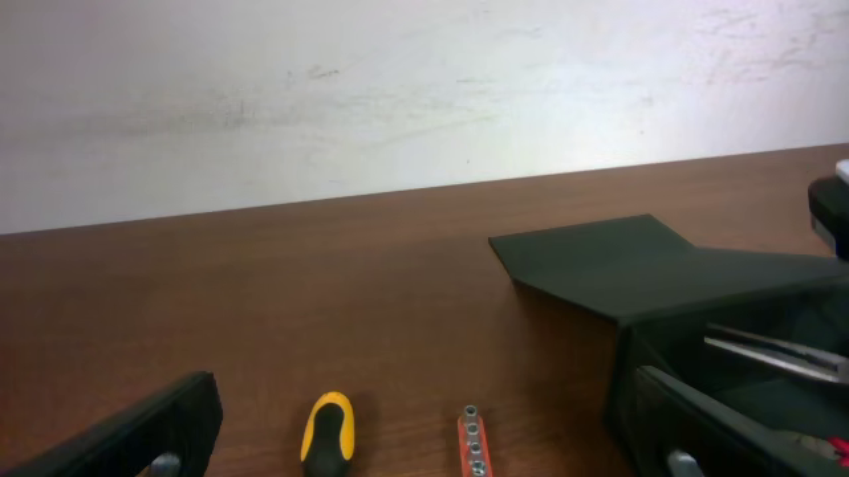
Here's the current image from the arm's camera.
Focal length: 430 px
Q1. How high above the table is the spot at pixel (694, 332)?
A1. 6.3 cm

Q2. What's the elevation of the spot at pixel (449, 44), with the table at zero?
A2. 18.8 cm

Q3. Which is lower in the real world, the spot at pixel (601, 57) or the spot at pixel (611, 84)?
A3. The spot at pixel (611, 84)

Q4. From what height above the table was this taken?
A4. 24.9 cm

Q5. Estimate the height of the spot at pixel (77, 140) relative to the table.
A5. 11.4 cm

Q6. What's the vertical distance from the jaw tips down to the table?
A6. 17.2 cm

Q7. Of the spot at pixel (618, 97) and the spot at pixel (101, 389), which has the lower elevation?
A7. The spot at pixel (101, 389)

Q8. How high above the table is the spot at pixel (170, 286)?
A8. 0.0 cm

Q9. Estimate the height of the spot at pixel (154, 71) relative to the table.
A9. 18.5 cm

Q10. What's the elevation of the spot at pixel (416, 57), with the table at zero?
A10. 17.6 cm

